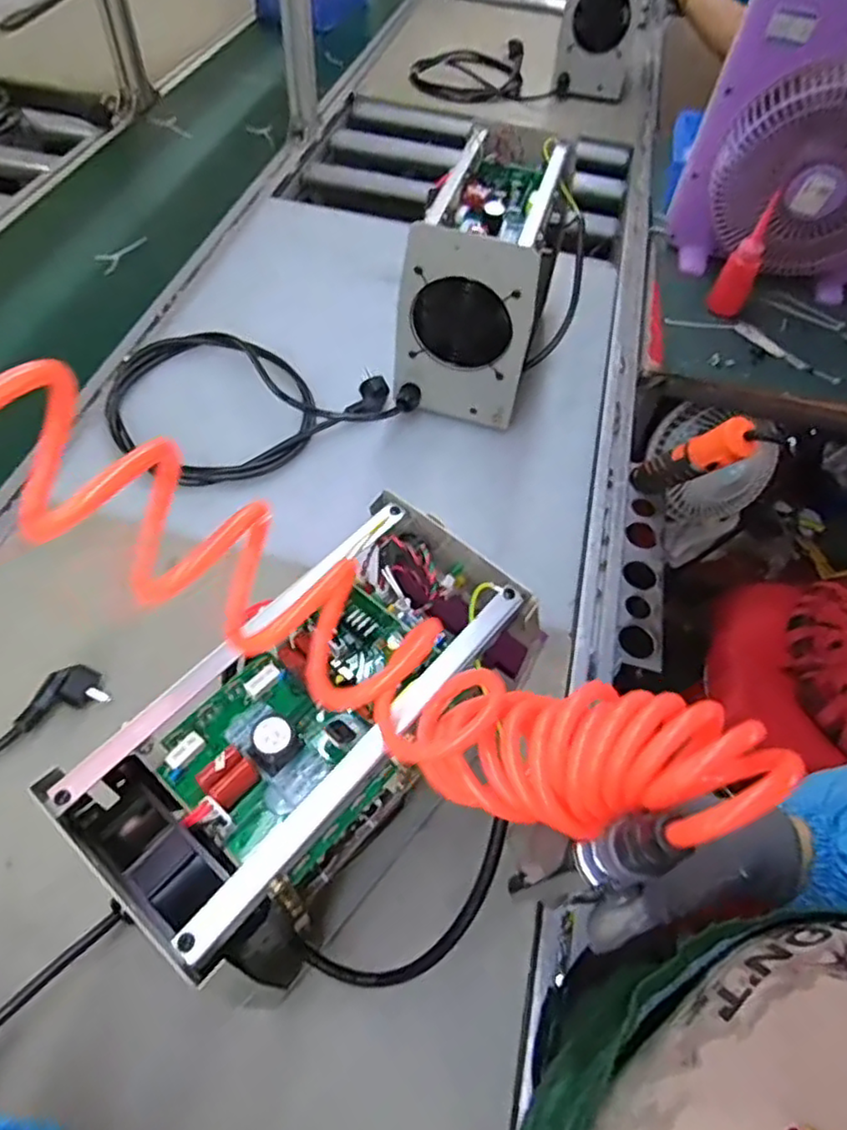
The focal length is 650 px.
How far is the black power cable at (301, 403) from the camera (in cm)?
82.2
